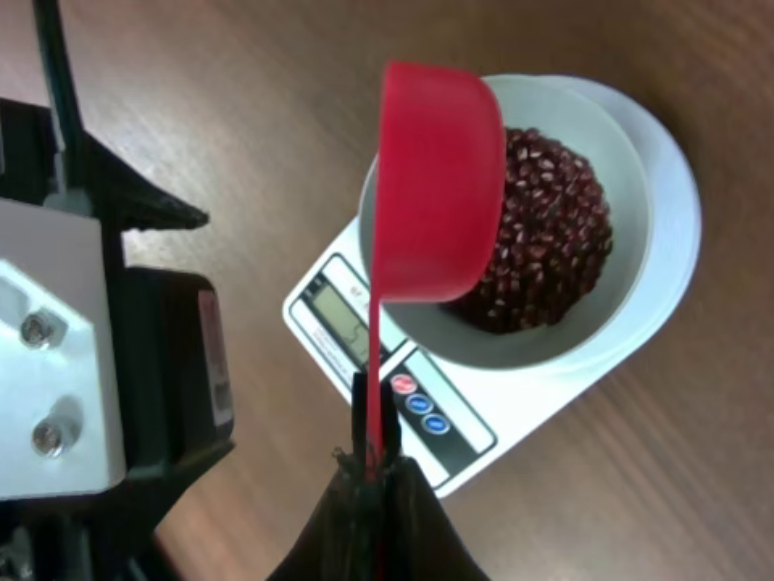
Input: How far do I need to slide sideways to line up with the scale at (x=473, y=410) (inches)?
Output: My estimate is 1.8 inches right.
Input: Along the gripper's pointing direction, would the scale at (x=473, y=410) lie beyond a 10 inches advance?
Output: No.
Input: Let me know if the white bowl at (x=544, y=107) or the scoop at (x=444, y=142) is nearer to the fingertips.
Output: The scoop.
